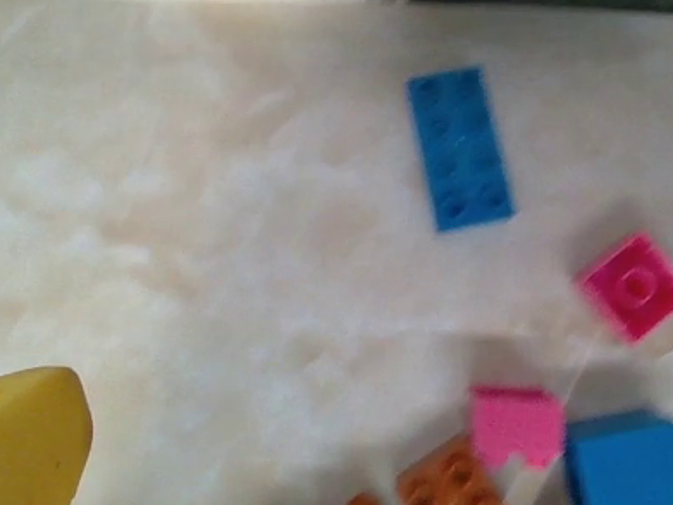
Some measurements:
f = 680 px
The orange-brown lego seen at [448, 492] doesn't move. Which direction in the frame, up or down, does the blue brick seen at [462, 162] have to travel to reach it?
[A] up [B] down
B

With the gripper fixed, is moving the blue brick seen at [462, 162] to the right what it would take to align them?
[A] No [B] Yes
A

